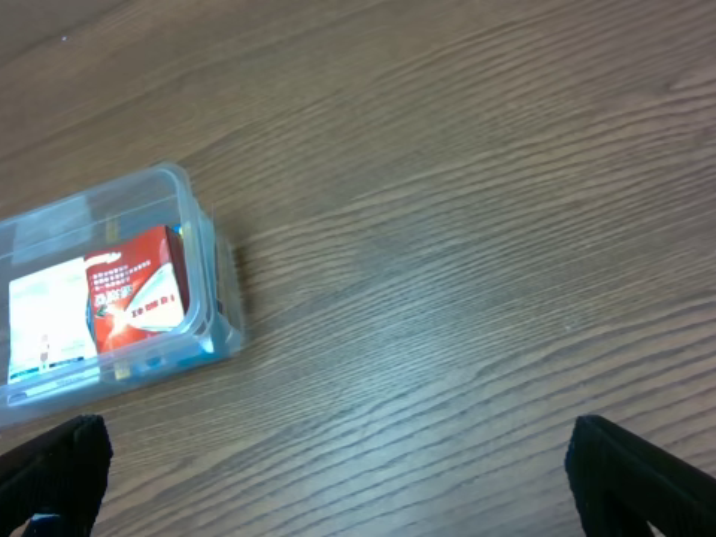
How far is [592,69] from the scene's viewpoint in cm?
41.1

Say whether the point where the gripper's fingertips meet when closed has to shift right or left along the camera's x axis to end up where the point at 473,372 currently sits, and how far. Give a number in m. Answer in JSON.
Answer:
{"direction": "right", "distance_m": 0.086}

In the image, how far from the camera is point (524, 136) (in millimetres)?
401

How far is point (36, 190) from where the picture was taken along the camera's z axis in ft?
1.59

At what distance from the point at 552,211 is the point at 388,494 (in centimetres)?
23.7

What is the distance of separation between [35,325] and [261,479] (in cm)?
22.0

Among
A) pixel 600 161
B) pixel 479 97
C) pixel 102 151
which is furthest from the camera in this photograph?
pixel 102 151

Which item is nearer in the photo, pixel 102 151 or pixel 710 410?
pixel 710 410

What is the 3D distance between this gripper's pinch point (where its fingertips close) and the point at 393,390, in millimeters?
260

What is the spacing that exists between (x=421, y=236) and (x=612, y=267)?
0.449 ft

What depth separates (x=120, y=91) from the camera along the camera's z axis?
0.51 metres

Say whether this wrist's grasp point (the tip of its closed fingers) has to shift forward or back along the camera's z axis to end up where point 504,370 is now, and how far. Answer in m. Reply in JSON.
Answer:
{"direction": "forward", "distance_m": 0.244}

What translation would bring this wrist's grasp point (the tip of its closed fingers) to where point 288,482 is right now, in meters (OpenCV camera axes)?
(-0.043, 0.116, 0.243)

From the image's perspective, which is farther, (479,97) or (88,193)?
(479,97)

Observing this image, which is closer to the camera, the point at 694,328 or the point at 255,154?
the point at 694,328

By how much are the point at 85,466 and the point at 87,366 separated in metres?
0.26

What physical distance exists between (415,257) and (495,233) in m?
0.06

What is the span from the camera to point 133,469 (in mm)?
361

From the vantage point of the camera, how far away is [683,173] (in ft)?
1.20

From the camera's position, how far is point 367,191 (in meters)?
0.41

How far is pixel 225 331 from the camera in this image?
13.95 inches

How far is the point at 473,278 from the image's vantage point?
1.201 feet

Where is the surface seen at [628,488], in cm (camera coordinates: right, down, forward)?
(4.2, 3.4, 7.8)

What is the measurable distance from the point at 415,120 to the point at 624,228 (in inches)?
7.37

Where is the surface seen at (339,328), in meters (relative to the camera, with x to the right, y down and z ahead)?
(-0.015, 0.046, 0.371)

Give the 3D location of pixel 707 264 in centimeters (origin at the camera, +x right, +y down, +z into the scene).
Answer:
(23.8, -0.3, 34.0)

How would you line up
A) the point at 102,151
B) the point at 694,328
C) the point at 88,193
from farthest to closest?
1. the point at 102,151
2. the point at 88,193
3. the point at 694,328
